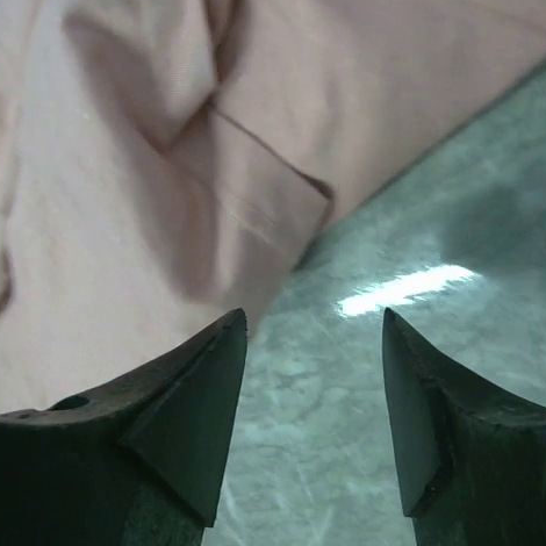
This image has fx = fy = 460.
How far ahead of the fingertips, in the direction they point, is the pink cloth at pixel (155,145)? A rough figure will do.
2 in.
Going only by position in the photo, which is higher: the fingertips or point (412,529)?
The fingertips.
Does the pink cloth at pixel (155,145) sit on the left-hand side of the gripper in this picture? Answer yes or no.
Yes.
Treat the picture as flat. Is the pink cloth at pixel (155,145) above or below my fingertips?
Above.
